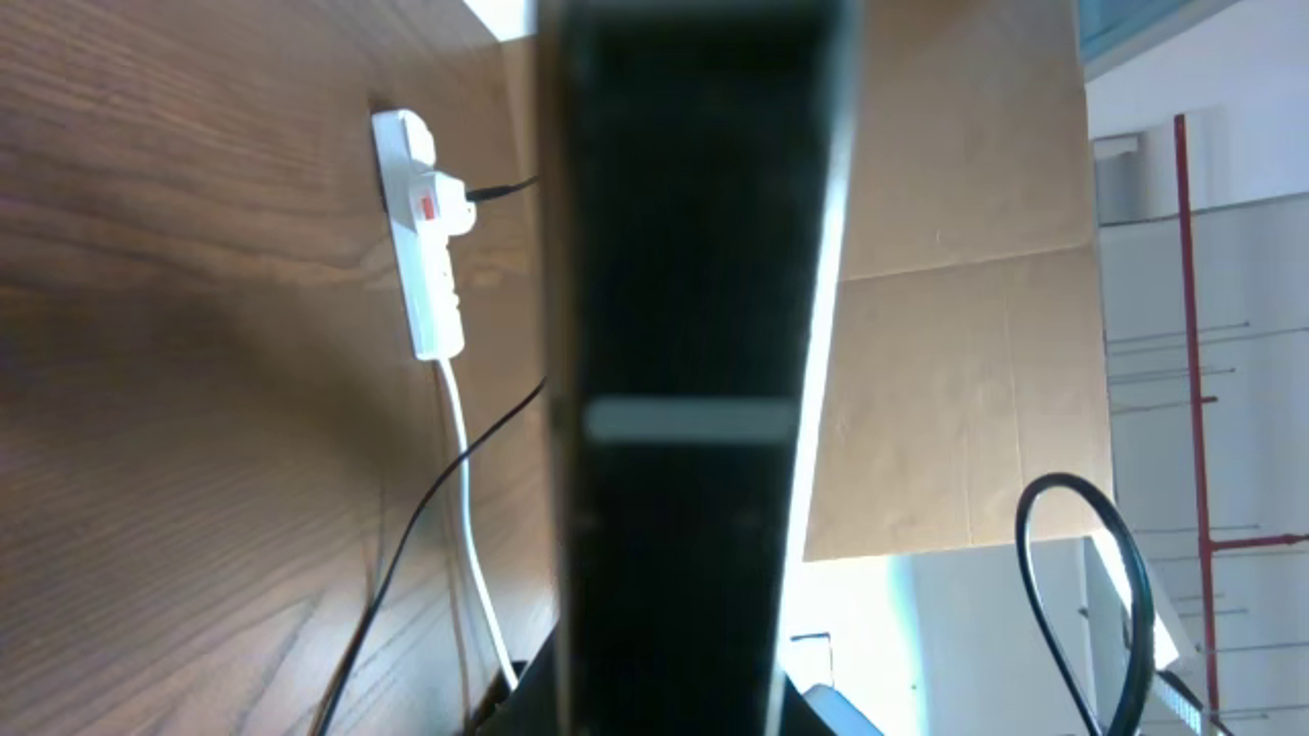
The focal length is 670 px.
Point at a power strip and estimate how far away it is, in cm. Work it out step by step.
Position in the image: (430, 207)
Endpoints: (412, 112), (458, 351)
Span in pixels = √((458 − 412)² + (351 − 112)²) = 243 px
True span ≈ 20.4 cm
Depth = focal length × true span / span in pixels = 670 × 20.4 / 243 = 56.2 cm
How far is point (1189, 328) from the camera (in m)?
2.806
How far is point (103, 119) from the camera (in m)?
0.289
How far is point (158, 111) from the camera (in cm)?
31.9
